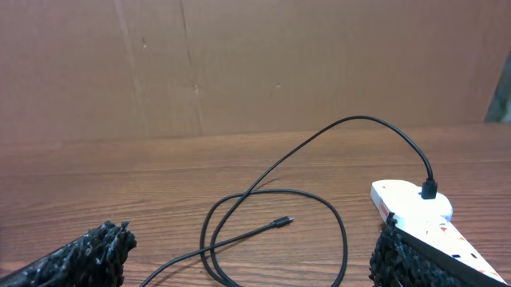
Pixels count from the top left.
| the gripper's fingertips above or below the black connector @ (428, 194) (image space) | below |
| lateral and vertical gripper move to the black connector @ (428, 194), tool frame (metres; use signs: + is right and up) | (0.192, -0.098) |
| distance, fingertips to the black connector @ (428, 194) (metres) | 0.271 |
